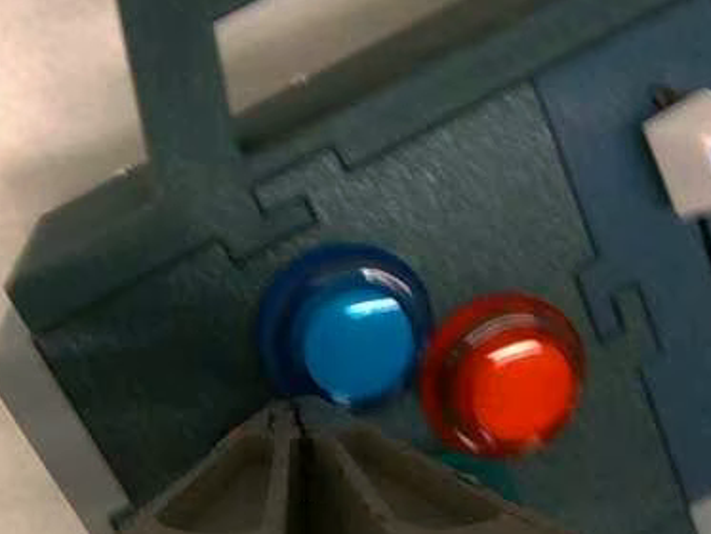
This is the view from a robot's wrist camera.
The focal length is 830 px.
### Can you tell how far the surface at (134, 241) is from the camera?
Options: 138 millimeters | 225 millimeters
138 millimeters

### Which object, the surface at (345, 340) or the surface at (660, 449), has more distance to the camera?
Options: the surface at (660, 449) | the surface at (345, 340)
the surface at (660, 449)

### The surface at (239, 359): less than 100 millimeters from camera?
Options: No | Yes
No

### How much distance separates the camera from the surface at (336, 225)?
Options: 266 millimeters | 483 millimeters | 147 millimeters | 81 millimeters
147 millimeters

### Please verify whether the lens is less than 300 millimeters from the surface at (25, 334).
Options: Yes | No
Yes

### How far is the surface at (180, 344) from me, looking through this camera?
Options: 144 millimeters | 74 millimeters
144 millimeters

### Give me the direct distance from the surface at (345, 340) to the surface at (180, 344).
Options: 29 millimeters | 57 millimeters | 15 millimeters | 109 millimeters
29 millimeters

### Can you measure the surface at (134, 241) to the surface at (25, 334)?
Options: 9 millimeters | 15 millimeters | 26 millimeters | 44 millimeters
26 millimeters

